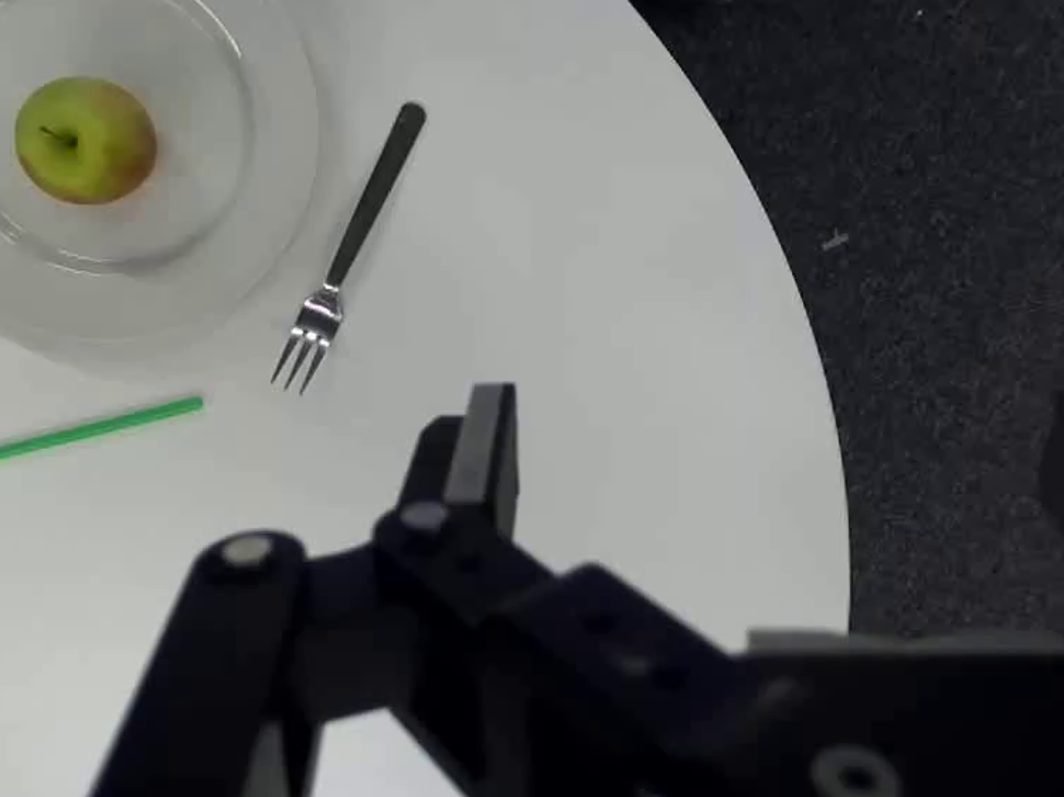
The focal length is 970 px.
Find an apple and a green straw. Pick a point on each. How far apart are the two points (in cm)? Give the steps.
Apple: pixel (85, 140), depth: about 50.1 cm
Green straw: pixel (186, 405), depth: about 60.5 cm
Difference in the image plane: about 14.9 cm
Depth difference = 60.5 - 50.1 = 10.4 cm
Total distance = sqrt(difference in the image plane^2 + depth difference^2) = sqrt(14.9^2 + 10.4^2) = 18.2 cm
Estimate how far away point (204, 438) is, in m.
0.611
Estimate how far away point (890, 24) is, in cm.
131.3
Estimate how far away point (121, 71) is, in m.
0.557
